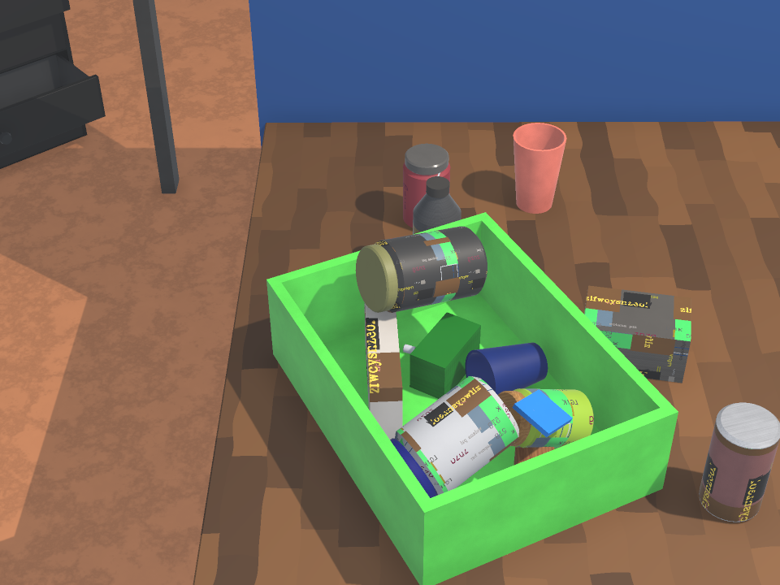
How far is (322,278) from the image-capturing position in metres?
1.461

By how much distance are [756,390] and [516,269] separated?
32.3 centimetres

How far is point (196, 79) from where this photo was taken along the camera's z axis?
3.252 meters

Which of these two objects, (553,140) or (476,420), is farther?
(553,140)

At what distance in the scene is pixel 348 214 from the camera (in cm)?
174.6

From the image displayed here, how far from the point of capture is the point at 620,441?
4.097 ft

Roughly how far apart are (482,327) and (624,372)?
272mm

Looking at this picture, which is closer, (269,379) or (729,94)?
(269,379)

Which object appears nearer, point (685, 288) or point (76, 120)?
point (685, 288)

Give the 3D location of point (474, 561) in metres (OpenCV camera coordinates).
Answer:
(0.088, 0.277, 1.253)

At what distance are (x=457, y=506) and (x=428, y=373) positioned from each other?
0.275m

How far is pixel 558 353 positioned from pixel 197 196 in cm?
155.9

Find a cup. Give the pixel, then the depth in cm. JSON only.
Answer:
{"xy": [508, 366], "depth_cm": 140.6}

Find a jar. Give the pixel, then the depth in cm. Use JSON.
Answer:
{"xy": [421, 270], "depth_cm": 138.2}

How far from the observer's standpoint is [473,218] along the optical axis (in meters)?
1.532

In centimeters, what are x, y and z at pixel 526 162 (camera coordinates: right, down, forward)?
(19.0, -18.1, 168.5)

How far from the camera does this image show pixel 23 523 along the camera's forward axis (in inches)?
81.86

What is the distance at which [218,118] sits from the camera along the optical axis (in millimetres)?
3098

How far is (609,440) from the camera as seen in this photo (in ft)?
4.064
